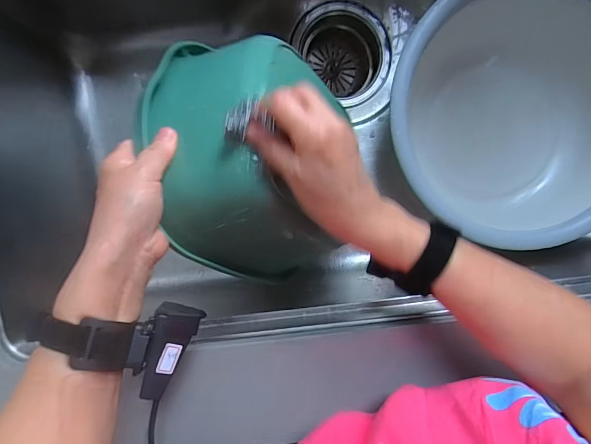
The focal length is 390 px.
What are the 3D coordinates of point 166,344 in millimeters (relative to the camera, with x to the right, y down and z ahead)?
(-101, 100, 317)

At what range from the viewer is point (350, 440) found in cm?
27.2

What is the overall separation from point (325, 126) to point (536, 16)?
1.364ft

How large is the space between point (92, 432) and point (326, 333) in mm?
208

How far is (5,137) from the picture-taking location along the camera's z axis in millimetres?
461

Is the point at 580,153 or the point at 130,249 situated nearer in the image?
the point at 130,249

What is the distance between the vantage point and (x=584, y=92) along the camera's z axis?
48.9cm

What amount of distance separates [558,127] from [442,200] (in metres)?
0.182

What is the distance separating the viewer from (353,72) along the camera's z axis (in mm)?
652

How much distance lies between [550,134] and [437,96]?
0.166 metres

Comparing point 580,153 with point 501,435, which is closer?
point 501,435

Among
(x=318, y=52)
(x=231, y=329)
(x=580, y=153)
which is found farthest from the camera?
(x=318, y=52)

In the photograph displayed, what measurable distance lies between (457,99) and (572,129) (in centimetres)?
16.0

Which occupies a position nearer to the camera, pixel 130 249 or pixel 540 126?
pixel 130 249

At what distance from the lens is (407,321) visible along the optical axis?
0.371 m

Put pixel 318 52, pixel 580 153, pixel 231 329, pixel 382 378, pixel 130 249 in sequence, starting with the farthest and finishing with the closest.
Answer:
pixel 318 52 > pixel 580 153 > pixel 231 329 > pixel 382 378 > pixel 130 249

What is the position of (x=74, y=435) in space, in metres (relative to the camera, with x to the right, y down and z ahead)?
(-0.147, 0.145, 0.269)

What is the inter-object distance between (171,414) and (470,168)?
1.627 feet

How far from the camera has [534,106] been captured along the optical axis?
20.66 inches

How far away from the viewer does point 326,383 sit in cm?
38.1

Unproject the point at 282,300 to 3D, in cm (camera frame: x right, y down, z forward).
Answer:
(-1.5, 11.4, 54.9)

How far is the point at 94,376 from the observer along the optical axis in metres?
0.285

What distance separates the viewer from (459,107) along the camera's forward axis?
21.78 inches
